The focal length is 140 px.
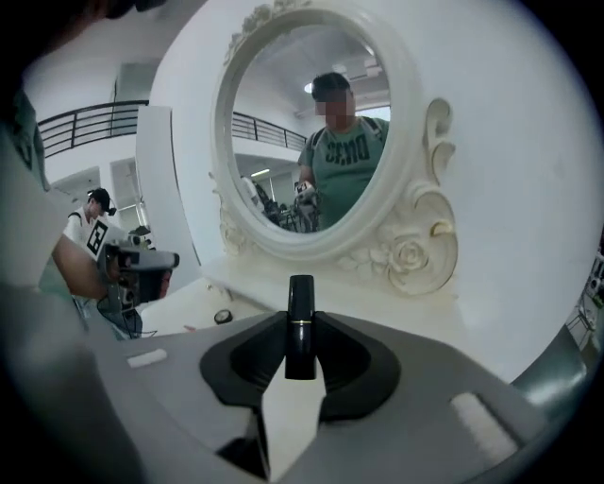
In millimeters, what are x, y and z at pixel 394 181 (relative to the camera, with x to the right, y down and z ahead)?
(128, -83, 170)

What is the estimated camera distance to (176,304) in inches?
15.67

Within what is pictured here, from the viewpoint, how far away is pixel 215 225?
1.786 feet

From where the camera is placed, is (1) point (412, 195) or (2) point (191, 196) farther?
(2) point (191, 196)

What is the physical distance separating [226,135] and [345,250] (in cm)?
47.3

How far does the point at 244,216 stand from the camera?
1.286 ft

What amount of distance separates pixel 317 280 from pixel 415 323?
213 mm

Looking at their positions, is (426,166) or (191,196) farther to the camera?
(191,196)

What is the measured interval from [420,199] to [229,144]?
0.502 m

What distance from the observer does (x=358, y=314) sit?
0.224 m

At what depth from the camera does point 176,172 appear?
28.67 inches

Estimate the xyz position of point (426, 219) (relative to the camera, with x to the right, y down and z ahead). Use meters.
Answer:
(0.181, -0.031, 0.168)

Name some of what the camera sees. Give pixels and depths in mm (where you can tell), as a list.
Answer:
- black lipstick [300, 326]: 99 mm
- mirror [316, 124]

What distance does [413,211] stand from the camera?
6.85 inches

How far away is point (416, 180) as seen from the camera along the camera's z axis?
0.156m

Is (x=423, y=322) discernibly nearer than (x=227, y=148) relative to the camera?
Yes

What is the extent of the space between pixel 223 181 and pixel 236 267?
11.07 inches

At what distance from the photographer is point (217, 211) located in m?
0.491
